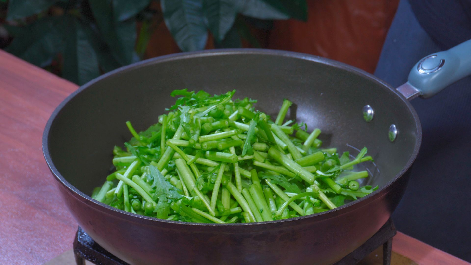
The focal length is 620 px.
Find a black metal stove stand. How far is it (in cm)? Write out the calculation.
Pixel: (353, 257)
Edges: (73, 252), (391, 245)
Size in the image = √((391 − 73)² + (252 − 245)²) = 318 px
Real size ≈ 26.2 cm
Depth = focal length × real size / size in the image = 620 × 26.2 / 318 = 51.1 cm
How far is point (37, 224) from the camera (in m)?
0.581
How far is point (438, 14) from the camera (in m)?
0.716
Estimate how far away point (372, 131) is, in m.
0.597
